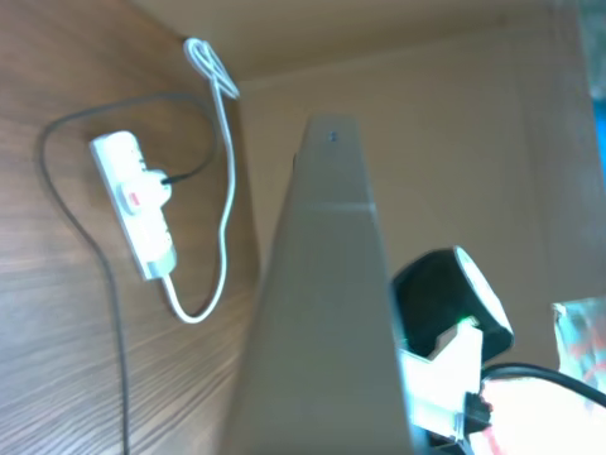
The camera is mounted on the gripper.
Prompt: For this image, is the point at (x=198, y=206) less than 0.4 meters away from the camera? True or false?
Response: False

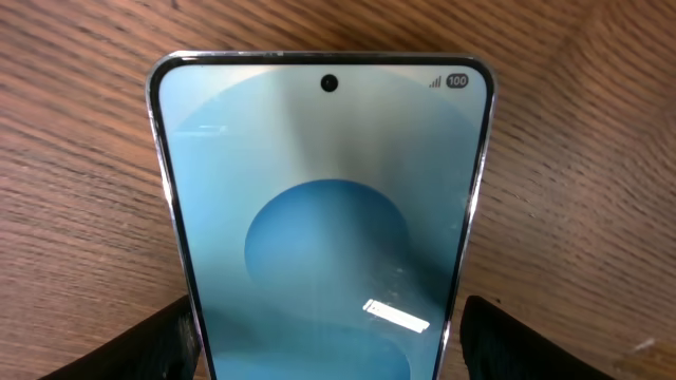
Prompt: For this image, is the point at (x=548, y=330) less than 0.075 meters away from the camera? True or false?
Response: False

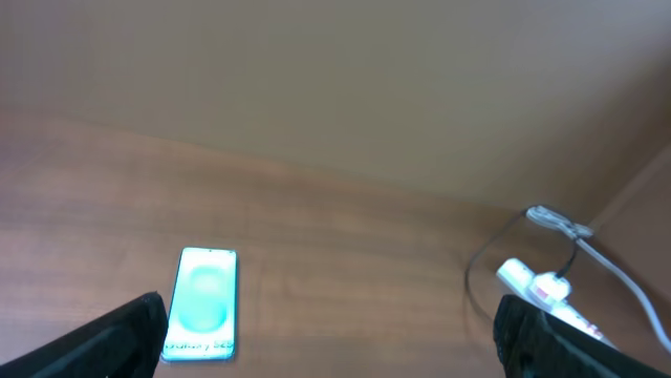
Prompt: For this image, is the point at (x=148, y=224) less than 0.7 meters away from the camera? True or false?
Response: True

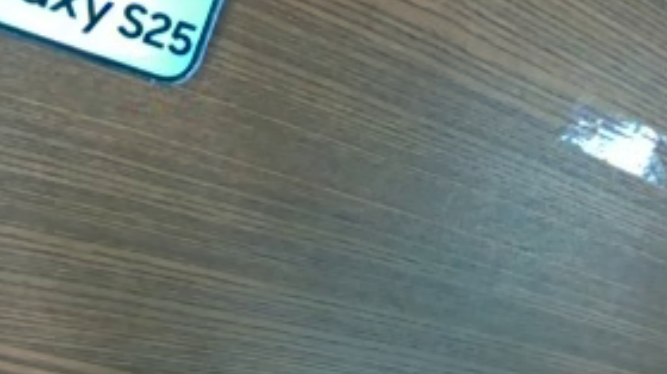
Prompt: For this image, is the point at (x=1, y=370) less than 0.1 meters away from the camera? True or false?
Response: False

